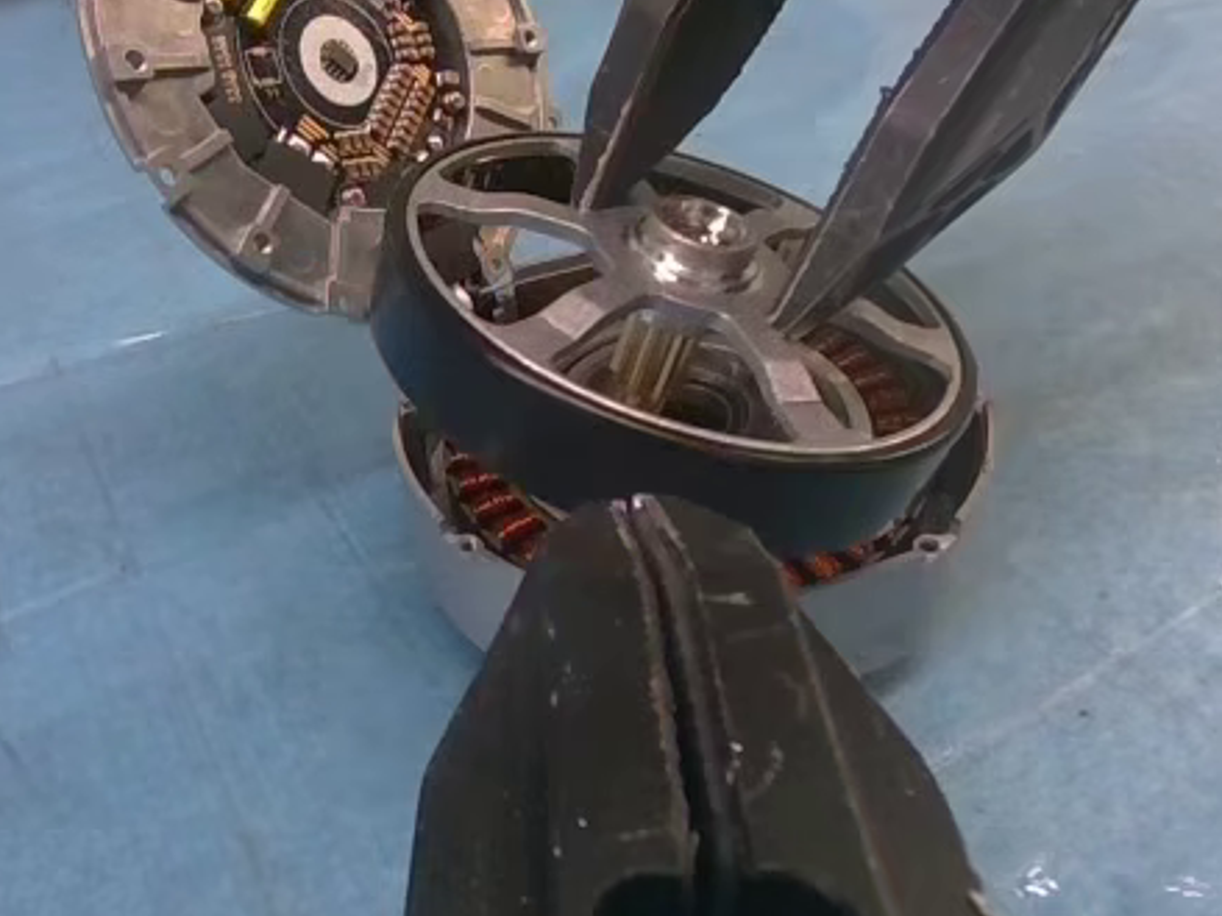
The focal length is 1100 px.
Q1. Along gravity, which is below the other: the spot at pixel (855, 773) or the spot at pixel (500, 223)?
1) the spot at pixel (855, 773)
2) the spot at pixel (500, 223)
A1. 2

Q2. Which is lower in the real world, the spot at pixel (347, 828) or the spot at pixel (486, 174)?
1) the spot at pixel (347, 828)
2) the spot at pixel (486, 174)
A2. 1

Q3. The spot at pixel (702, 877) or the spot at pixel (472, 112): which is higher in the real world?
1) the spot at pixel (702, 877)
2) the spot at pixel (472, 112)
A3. 1

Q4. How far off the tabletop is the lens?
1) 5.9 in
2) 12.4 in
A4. 1

